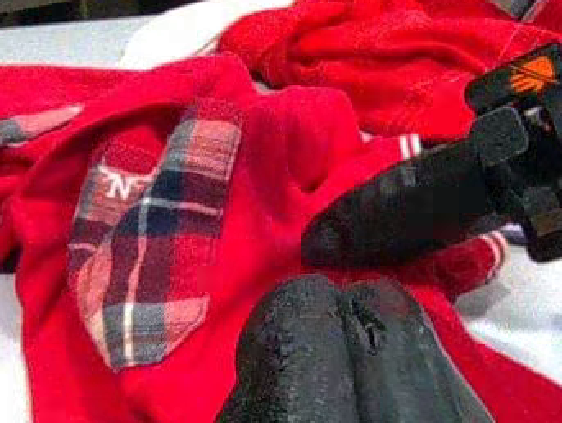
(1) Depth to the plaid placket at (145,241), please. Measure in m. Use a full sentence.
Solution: From the viewpoint of this photo, the plaid placket at (145,241) is 0.215 m away.
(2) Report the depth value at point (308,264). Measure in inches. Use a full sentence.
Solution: Point (308,264) lies at roughly 9.7 in from the camera.
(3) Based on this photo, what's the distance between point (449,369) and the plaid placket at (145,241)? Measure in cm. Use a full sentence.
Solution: The real-world distance between point (449,369) and the plaid placket at (145,241) is approximately 15.6 cm.
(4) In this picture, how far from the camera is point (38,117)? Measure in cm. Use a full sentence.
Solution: From the viewpoint of this photo, point (38,117) is 29.0 cm away.
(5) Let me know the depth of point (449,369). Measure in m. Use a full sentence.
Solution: Along the camera's viewing axis, point (449,369) is 0.073 m out.
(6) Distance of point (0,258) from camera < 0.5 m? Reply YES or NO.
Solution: YES
